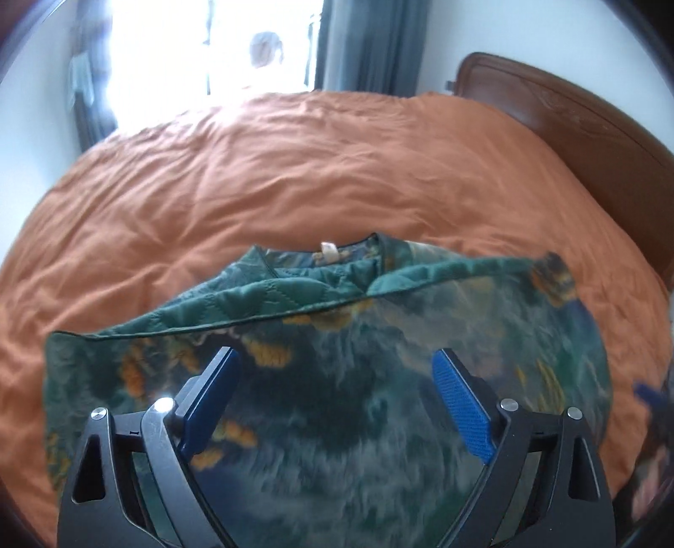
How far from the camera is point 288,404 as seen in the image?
14.5cm

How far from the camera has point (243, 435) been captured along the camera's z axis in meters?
0.130

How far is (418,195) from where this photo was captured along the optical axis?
404 mm

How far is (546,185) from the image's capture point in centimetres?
56.4

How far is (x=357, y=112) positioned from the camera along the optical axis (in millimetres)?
823

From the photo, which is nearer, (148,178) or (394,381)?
(394,381)

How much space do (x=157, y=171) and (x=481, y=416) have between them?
0.575m

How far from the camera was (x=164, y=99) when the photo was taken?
1.457m

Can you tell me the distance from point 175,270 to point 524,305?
372 millimetres

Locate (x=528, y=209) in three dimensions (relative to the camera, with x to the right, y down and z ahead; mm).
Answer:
(453, -163, 464)

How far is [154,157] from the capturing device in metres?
0.441

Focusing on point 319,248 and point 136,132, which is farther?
point 136,132

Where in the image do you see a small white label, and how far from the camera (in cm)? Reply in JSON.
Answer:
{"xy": [328, 252], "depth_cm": 26.6}

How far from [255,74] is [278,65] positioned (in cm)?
22.0

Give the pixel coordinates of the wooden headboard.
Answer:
(569, 114)

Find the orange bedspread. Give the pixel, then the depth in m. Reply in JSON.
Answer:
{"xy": [294, 177], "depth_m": 0.381}

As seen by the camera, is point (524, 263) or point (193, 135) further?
point (193, 135)

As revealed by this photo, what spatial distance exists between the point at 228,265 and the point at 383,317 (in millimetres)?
169

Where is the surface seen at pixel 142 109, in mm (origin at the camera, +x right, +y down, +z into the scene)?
(-1649, -1467, 1408)

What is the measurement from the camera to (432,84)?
5.085ft

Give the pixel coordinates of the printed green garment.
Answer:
[337, 380]
